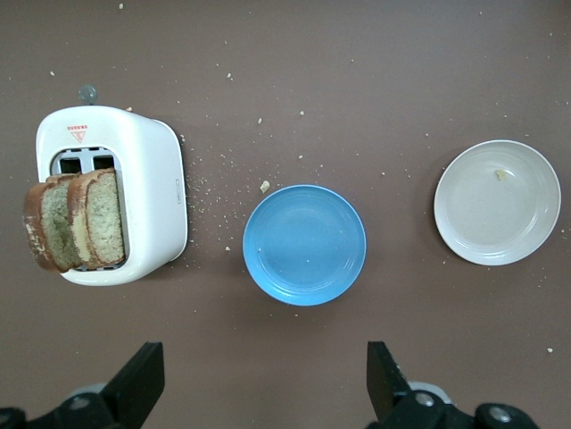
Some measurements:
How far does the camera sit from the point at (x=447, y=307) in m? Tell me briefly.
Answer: It's 0.58 meters away.
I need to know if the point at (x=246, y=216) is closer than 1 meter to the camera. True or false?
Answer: true
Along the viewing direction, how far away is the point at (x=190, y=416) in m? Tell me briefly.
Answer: 0.62 meters, roughly.
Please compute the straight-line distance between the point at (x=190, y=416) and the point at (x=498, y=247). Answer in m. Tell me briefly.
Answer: Approximately 0.61 meters.
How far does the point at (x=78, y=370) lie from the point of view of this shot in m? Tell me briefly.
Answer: 0.62 meters.
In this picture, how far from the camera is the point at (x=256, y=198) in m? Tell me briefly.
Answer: I'd estimate 0.57 meters.
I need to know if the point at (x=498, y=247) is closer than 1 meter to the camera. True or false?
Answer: true
